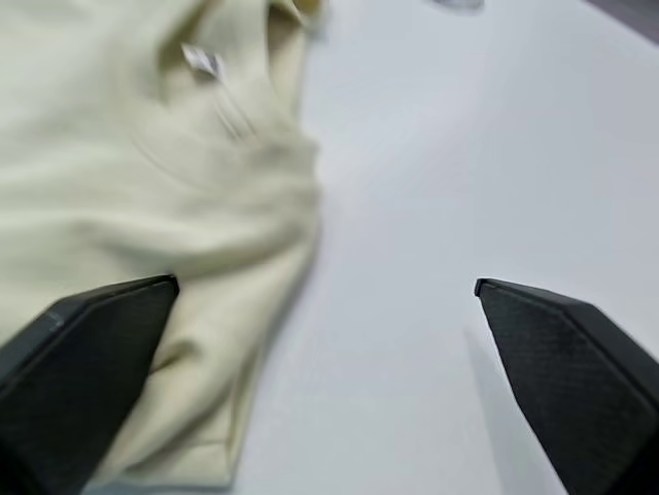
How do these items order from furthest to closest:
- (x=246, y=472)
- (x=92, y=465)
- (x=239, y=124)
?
(x=239, y=124)
(x=246, y=472)
(x=92, y=465)

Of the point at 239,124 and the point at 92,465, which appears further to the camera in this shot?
the point at 239,124

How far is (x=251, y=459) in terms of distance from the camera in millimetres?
85

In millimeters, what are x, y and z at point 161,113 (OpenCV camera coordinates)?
(-62, -56, 115)

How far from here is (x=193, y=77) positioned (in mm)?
124

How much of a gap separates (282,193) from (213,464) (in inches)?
3.22

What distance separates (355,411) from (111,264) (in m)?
0.084

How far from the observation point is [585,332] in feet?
0.194

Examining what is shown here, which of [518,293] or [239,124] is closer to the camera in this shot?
[518,293]

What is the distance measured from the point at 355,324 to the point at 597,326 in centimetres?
6.4

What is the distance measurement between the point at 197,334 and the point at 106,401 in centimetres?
2.4

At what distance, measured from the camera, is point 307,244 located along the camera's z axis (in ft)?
0.352

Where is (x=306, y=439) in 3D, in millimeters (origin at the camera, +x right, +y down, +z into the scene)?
(-7, 50, 90)

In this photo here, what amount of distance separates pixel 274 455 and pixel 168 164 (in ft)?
0.319

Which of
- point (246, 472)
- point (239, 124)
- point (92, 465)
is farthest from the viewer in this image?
point (239, 124)

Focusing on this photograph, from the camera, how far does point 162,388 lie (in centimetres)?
8.1

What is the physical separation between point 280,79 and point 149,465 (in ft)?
0.539

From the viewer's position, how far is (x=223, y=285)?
0.095 metres

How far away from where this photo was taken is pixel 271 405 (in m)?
0.092

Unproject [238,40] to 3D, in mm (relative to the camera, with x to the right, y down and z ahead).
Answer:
(-41, -102, 141)

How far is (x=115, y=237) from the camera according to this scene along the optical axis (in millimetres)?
91

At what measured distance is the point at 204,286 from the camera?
0.309 feet

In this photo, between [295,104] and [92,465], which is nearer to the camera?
[92,465]
